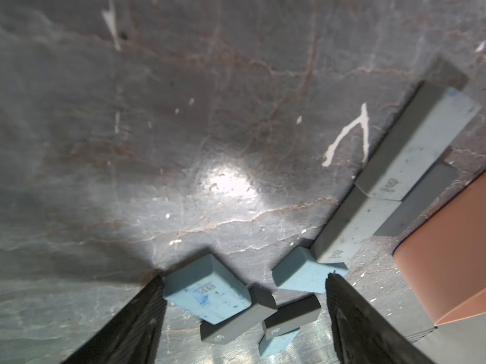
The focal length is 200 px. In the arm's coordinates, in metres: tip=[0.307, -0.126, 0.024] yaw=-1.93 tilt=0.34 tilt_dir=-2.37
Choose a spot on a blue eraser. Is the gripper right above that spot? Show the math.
Blue eraser: pixel (205, 290)
Spot straight below the gripper: (239, 264)
Error right in the image ≈ -0.018 m
Error up in the image ≈ 0.004 m
Image right, in the arm's axes = (cos(yaw), sin(yaw)) = (cos(-1.93), sin(-1.93)) = (-0.352, -0.936)
Image up, in the arm's axes = (-sin(yaw), cos(yaw)) = (0.936, -0.352)
Move = error right × image right + error up × image up = -0.018 × (-0.352, -0.936) + 0.004 × (0.936, -0.352) = (0.010, 0.015) m
Target = tip + move = (0.307, -0.126) + (0.010, 0.015) = (0.317, -0.111) m
Length of the move = √(0.010² + 0.015²) = 0.018 m
Lined up (within 0.02 m)? 0.018 < 0.02, so yes
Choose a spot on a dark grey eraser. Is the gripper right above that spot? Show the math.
Dark grey eraser: pixel (234, 328)
Spot straight below the gripper: (239, 264)
Error right in the image ≈ -0.007 m
Error up in the image ≈ -0.050 m
Image right, in the arm's axes = (cos(yaw), sin(yaw)) = (cos(-1.93), sin(-1.93)) = (-0.352, -0.936)
Image up, in the arm's axes = (-sin(yaw), cos(yaw)) = (0.936, -0.352)
Move = error right × image right + error up × image up = -0.007 × (-0.352, -0.936) + (-0.050) × (0.936, -0.352) = (-0.044, 0.024) m
Target = tip + move = (0.307, -0.126) + (-0.044, 0.024) = (0.263, -0.102) m
Length of the move = √((-0.044)² + 0.024²) = 0.050 m
Lined up (within 0.02 m)? 0.050 ≥ 0.02, so no
